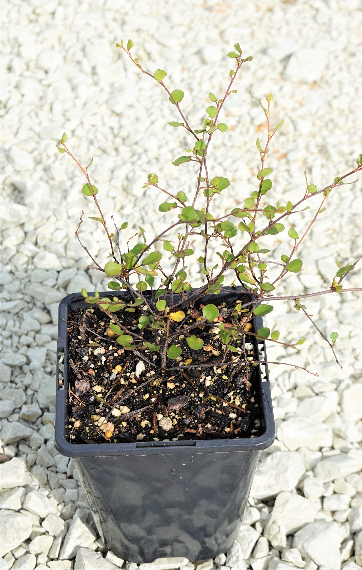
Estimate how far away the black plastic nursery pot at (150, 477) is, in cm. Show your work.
Edges: (67, 296), (226, 550)
Real size ≈ 20.8 cm
Size in the image = √((226 - 67)² + (550 - 296)²) = 300 px
Focal length ≈ 990 px
Distance = focal length × real size / size in the image = 990 × 20.8 / 300 = 68.6 cm
